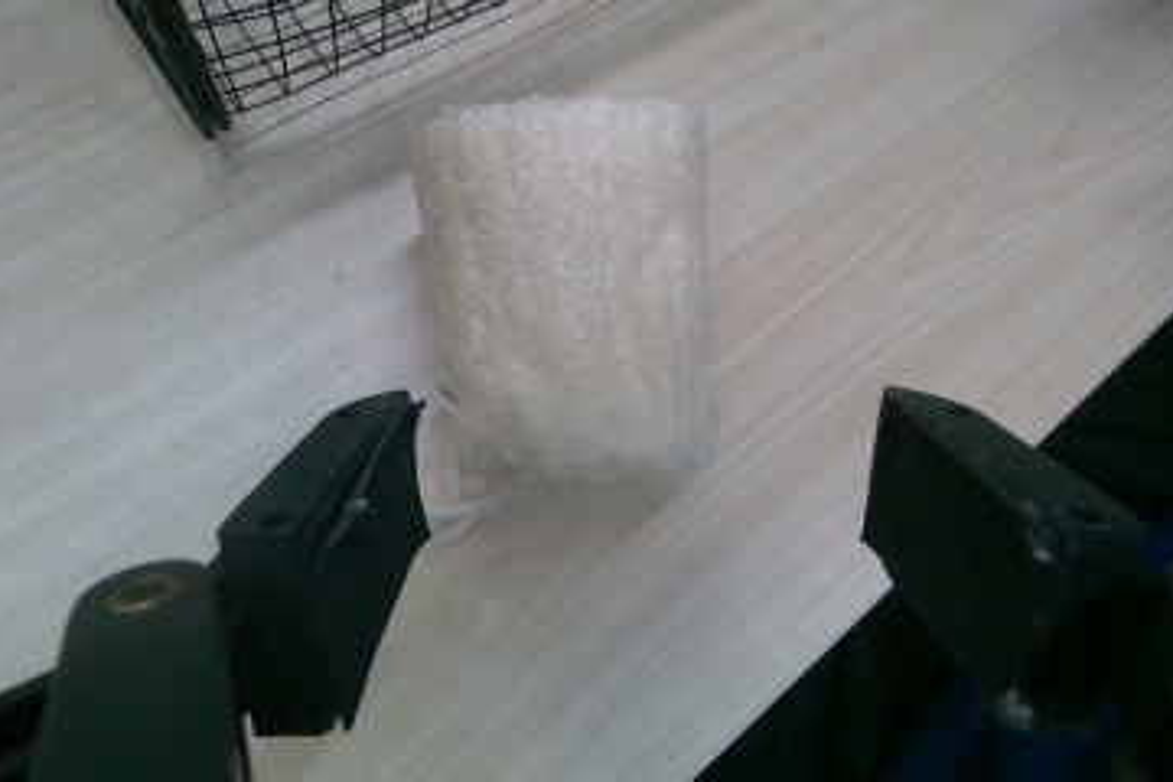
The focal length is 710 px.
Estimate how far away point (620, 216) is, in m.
0.14
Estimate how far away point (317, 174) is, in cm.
18.3
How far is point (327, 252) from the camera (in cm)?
18.1
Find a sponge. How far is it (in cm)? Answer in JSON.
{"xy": [558, 184], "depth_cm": 13.2}
